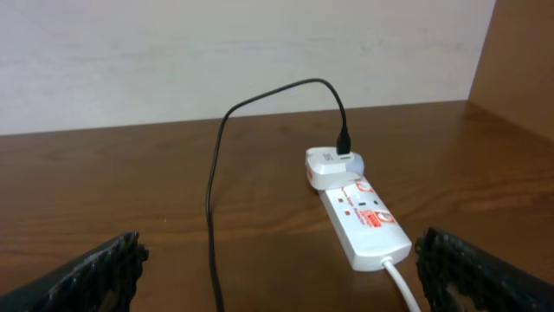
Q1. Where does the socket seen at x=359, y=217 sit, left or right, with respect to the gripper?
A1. To grasp the socket seen at x=359, y=217, the jaws have to slide right.

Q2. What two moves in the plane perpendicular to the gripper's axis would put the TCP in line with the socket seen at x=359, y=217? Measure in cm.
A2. The in-plane displacement from the gripper axis to the socket seen at x=359, y=217 amounts to 9.2 centimetres right and 11.8 centimetres down.

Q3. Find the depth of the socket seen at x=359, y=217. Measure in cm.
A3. The camera sees the socket seen at x=359, y=217 at a depth of 30.5 centimetres.

